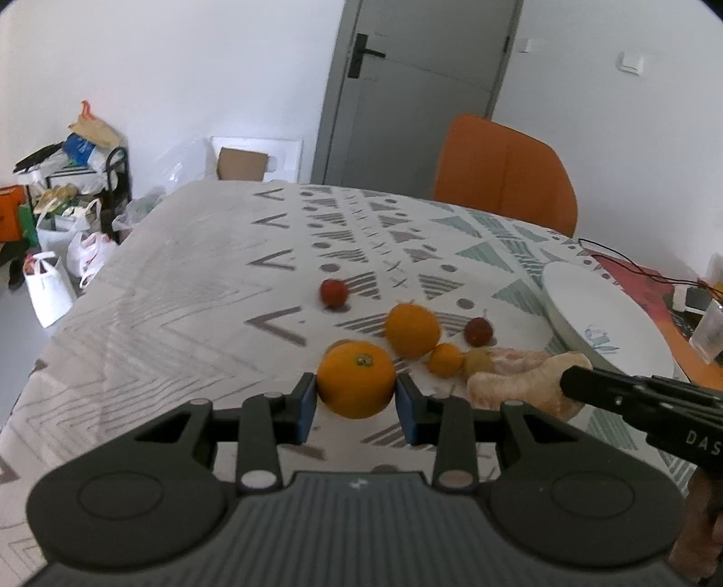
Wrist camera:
Operator: Suppose both were swapped for identical balls at the same spots. Which ball would appear larger, the orange near 355,375 or the small red fruit near 332,292?
Robot: the orange
Operator: Would a depth camera at this viewpoint give the orange near 355,375 a greater depth reading than the small red fruit near 332,292?
Robot: no
